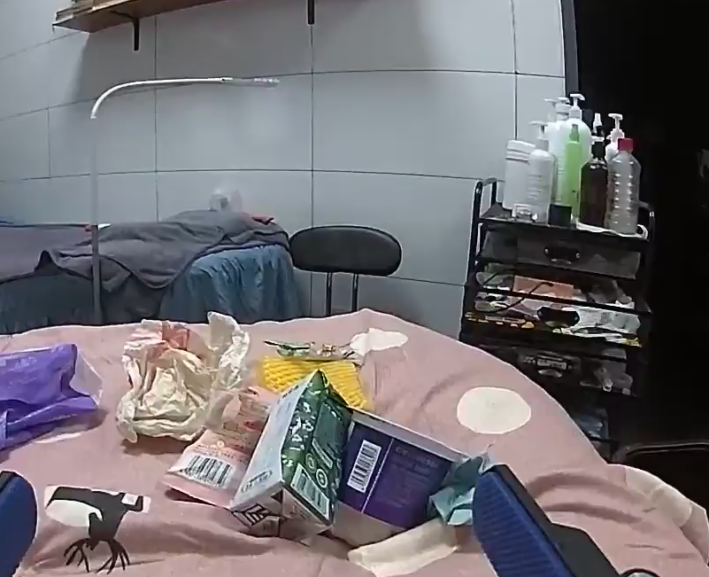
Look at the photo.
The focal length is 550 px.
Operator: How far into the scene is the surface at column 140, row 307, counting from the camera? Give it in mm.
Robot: 1045 millimeters or so.
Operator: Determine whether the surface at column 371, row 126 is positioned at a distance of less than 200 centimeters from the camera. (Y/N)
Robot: Y
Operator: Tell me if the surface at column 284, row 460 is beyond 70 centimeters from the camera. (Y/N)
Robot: N
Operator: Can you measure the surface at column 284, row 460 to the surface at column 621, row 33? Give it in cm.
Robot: The distance is about 158.2 centimeters.
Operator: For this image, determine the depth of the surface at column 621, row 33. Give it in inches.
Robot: I'd estimate 52.6 inches.
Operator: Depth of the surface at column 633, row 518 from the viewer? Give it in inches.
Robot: I'd say 11.4 inches.
